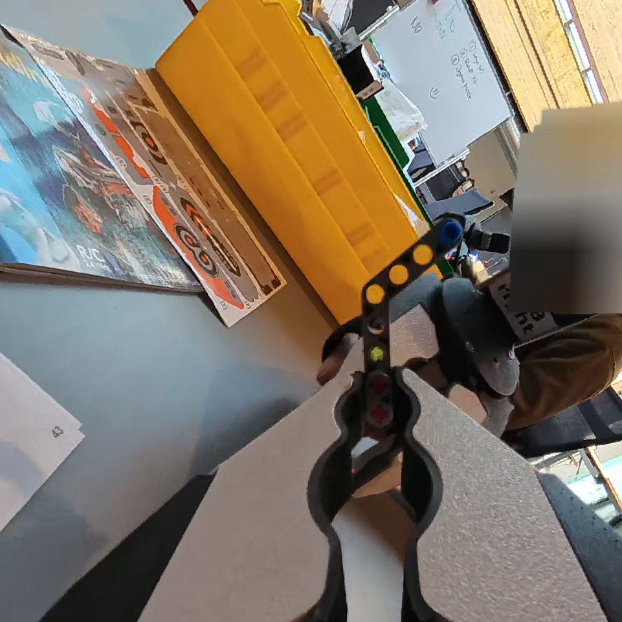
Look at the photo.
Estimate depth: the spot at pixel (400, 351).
about 0.237m

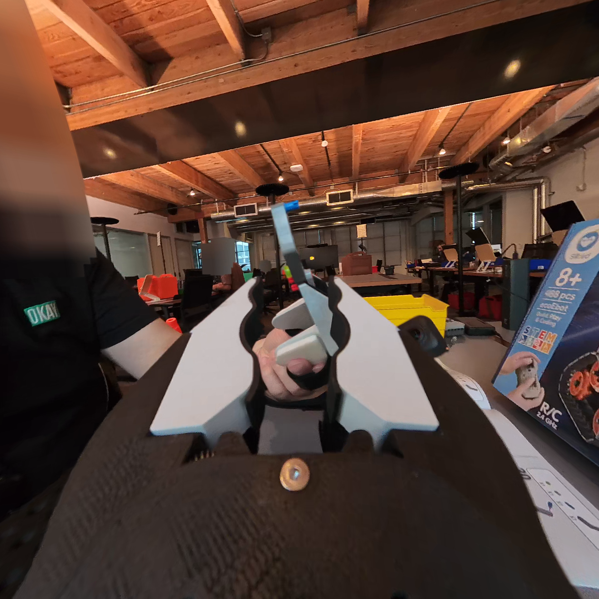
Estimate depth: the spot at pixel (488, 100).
about 4.192m

